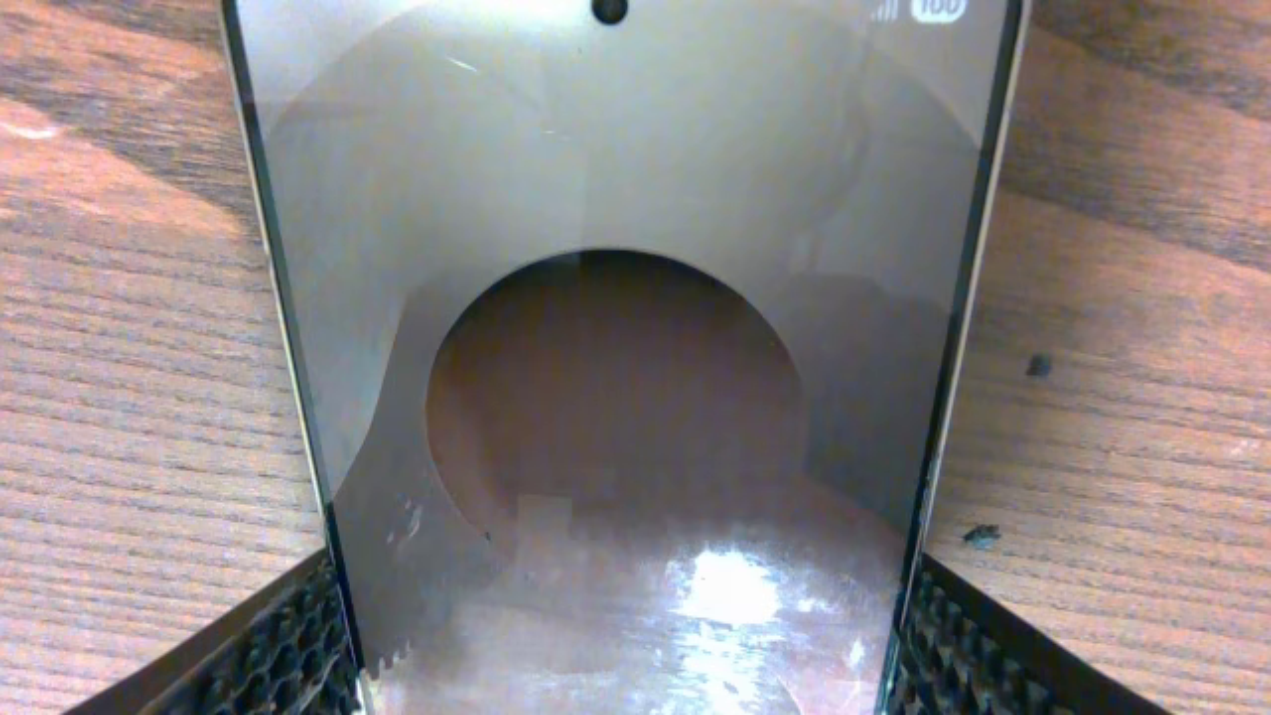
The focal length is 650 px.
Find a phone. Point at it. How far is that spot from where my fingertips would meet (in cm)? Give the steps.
Where the fingertips would meet: pixel (634, 587), depth ≈ 9.5 cm
Phone: pixel (624, 205), depth ≈ 7.3 cm
Forward = object depth - fingertip depth = 7.3 - 9.5 = -2.2 cm
Right of the fingertips ≈ -0.1 cm
Down from the fingertips ≈ -5.1 cm
Straight-line distance = sqrt(forward^2 + right^2 + down^2) = sqrt((-2.2)^2 + (-0.1)^2 + (-5.1)^2) = 5.6 cm
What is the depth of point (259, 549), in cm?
9.6
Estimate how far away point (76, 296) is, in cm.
8.2
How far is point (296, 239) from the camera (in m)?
0.076
